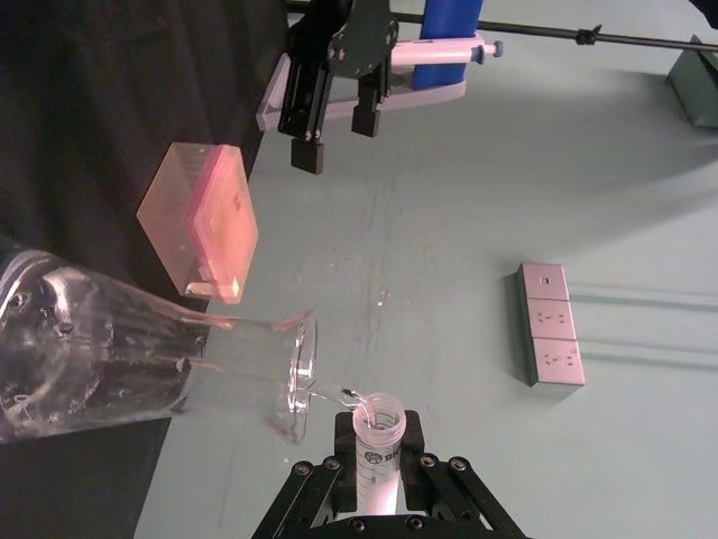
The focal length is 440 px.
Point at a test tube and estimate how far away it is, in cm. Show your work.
Location: (379, 418)
Edges: (356, 453), (399, 453)
Apparent size = 399 - 356 = 43 px
True size ~ 1.5 cm
Distance from the camera = focal length * true size / apparent size = 440 * 1.5 / 43 = 15.3 cm
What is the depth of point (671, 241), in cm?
96.5
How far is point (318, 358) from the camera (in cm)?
79.7
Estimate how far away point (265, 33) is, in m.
0.555
